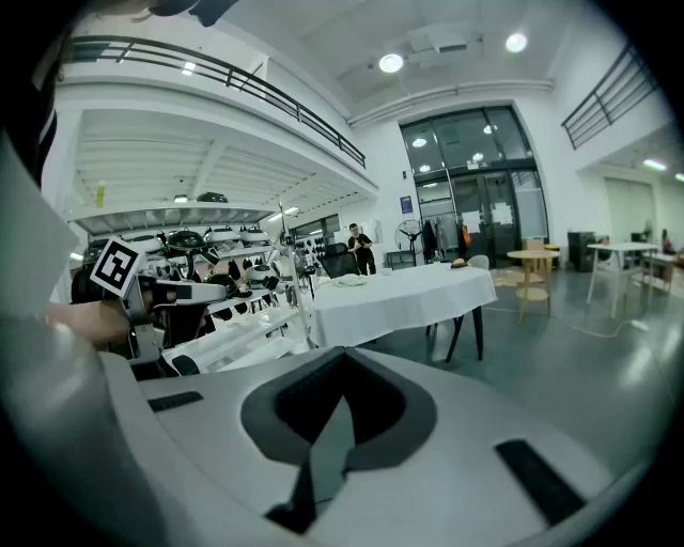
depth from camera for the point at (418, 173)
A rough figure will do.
Approximately 3.70 meters
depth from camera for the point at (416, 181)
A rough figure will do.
Approximately 3.71 meters
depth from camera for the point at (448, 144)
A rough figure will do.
Approximately 3.14 meters
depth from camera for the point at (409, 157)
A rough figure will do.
Approximately 3.70 meters
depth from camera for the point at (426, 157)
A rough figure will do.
Approximately 3.50 meters
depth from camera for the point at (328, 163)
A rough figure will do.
Approximately 2.34 meters
